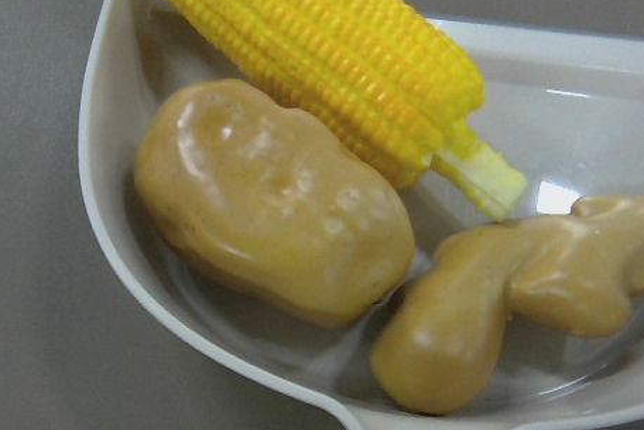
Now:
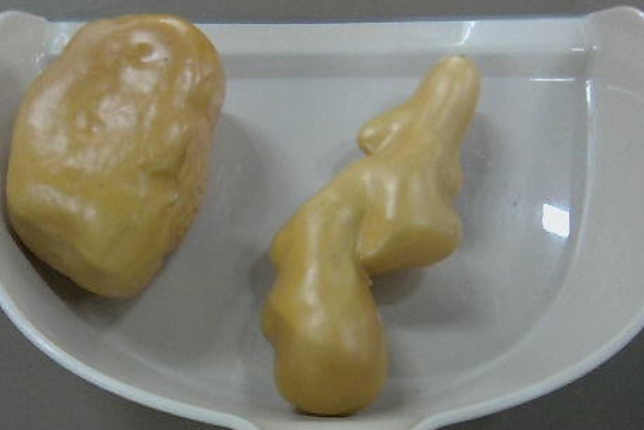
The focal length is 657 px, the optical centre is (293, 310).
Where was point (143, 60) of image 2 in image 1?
moved
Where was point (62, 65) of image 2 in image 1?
moved
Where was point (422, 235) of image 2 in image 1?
moved
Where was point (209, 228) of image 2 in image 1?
hidden
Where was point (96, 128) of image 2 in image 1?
moved
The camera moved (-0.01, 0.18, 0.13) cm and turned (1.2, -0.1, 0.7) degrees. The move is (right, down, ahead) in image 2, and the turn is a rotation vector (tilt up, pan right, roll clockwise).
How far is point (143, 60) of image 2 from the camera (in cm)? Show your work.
Same point in image 1: it moved, so can't triangulate
Depth by eye ≈ 19.5 cm
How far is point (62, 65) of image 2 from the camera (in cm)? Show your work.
Same point in image 1: it moved, so can't triangulate
Depth by eye ≈ 19.9 cm
